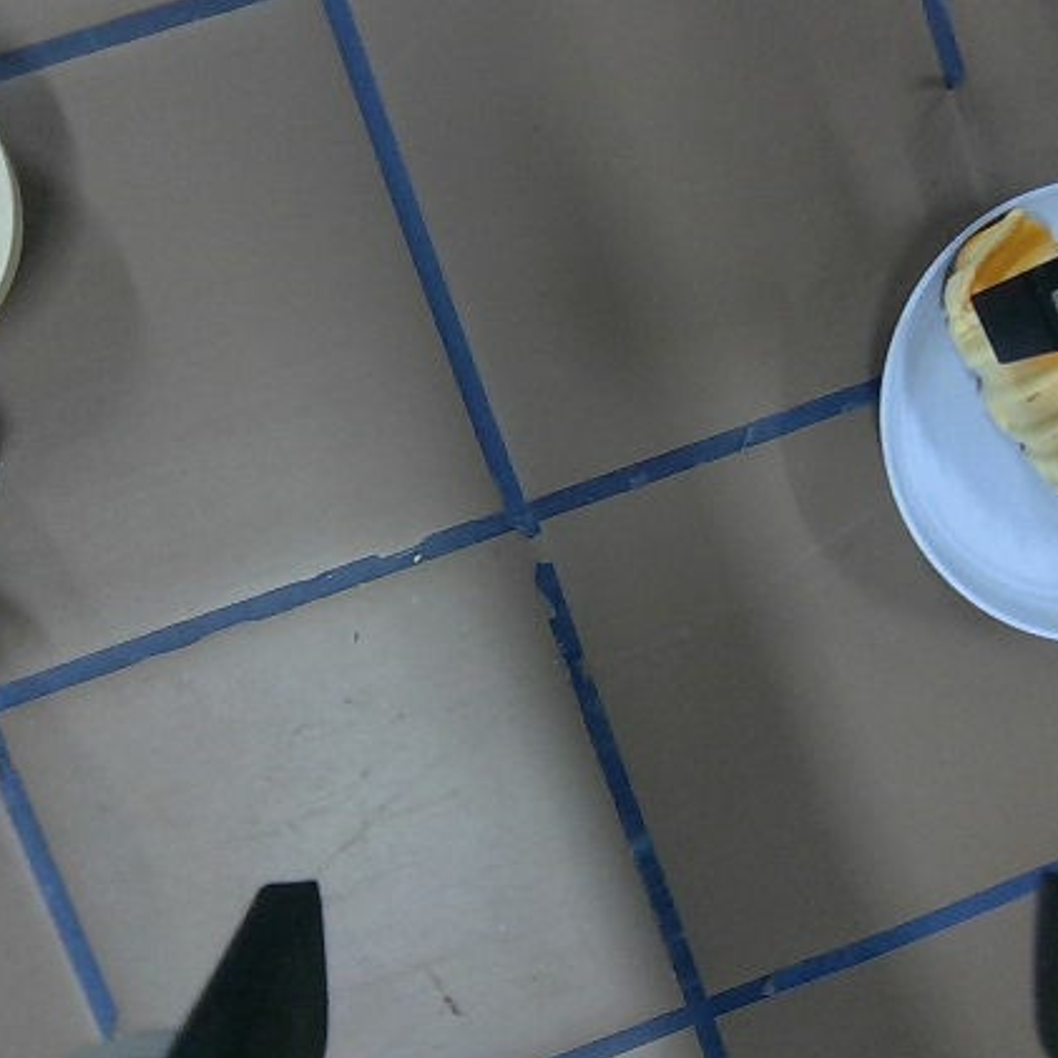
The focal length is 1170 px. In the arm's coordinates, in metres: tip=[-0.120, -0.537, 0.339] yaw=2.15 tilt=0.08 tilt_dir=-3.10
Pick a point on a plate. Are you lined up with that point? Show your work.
Plate: pixel (983, 513)
Spot straight below the gripper: (582, 584)
Offset right in the image ≈ 0.180 m
Offset up in the image ≈ 0.026 m
Image right, in the arm's axes = (cos(yaw), sin(yaw)) = (cos(2.15), sin(2.15)) = (-0.547, 0.837)
Image up, in the arm's axes = (-sin(yaw), cos(yaw)) = (-0.837, -0.547)
Move = offset right × image right + offset up × image up = 0.180 × (-0.547, 0.837) + 0.026 × (-0.837, -0.547) = (-0.120, 0.136) m
Goal = tip + move = (-0.120, -0.537) + (-0.120, 0.136) = (-0.240, -0.401) m
Distance to move = √((-0.120)² + 0.136²) = 0.181 m
Lined up (within 0.02 m)? 0.181 ≥ 0.02, so no
